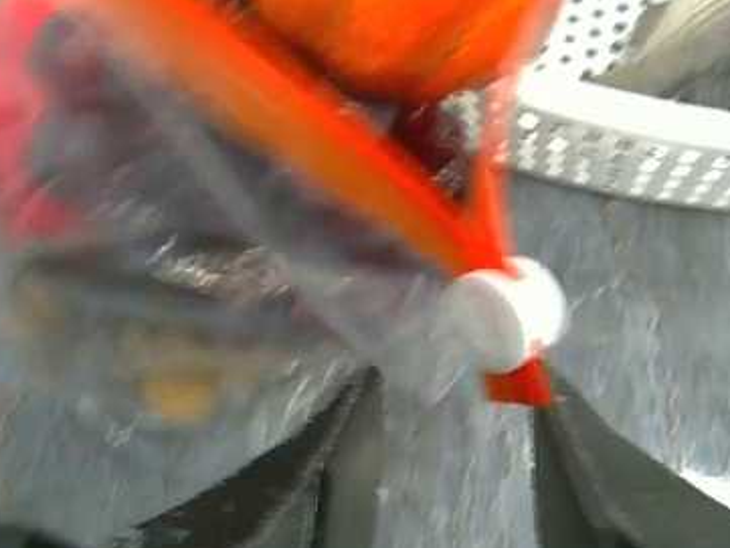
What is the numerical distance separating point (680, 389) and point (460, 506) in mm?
93

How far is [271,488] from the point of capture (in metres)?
0.092

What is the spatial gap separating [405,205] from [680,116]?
154 mm

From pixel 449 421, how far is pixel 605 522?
0.695 ft

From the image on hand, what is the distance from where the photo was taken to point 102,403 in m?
0.305

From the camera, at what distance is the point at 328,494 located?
9.6 cm

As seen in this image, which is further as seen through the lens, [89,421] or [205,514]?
[89,421]

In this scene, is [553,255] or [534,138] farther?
[553,255]

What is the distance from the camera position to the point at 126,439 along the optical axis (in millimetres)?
299

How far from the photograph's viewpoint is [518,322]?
109 millimetres

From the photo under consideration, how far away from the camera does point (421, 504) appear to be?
277mm

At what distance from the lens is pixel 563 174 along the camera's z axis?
314 mm

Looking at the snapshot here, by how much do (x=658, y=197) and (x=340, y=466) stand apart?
0.791ft

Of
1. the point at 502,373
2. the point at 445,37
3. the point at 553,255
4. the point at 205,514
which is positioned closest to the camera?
the point at 205,514

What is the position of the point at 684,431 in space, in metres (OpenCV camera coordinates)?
(0.117, 0.058, 0.277)

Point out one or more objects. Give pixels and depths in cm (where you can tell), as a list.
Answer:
- white slider (498, 318): 11.3 cm
- zipper (211, 63)

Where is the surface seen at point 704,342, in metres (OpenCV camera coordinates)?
(0.130, 0.026, 0.291)

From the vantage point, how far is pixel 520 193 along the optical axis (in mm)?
326
